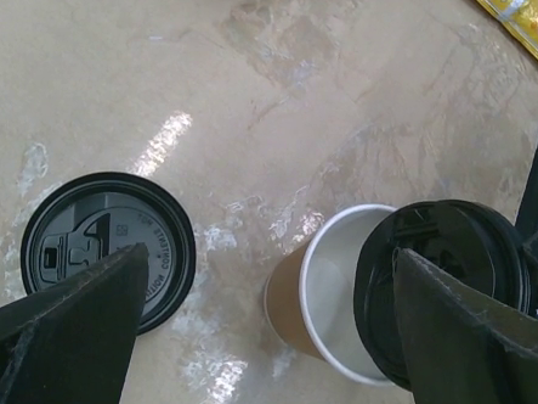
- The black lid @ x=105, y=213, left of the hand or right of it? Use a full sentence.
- Compared with the jaws, the black lid @ x=105, y=213 is off to the left.
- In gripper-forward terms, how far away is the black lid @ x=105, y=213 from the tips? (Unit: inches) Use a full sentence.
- Moving straight along its axis, the tool tip reaches the level of the black lid @ x=105, y=213 after 3.5 inches.
